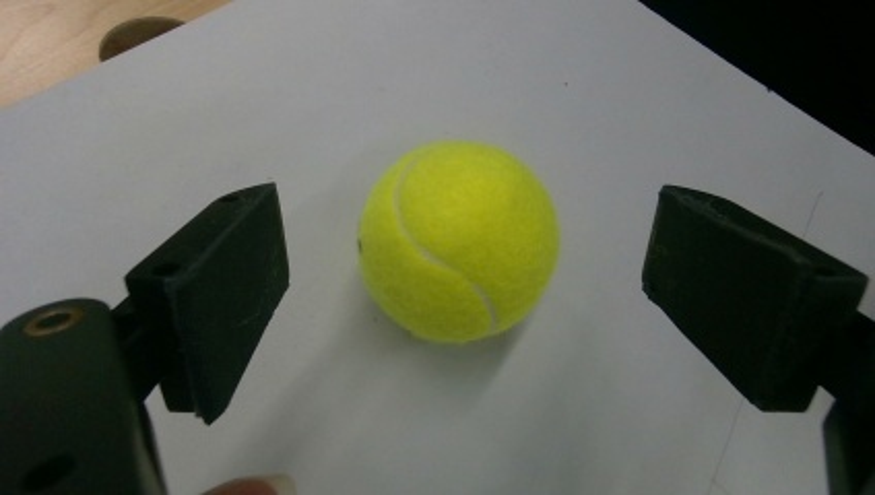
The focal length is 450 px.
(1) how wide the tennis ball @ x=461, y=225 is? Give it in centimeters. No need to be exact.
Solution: around 6 centimeters
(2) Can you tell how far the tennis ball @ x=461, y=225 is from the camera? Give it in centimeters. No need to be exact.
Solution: around 12 centimeters
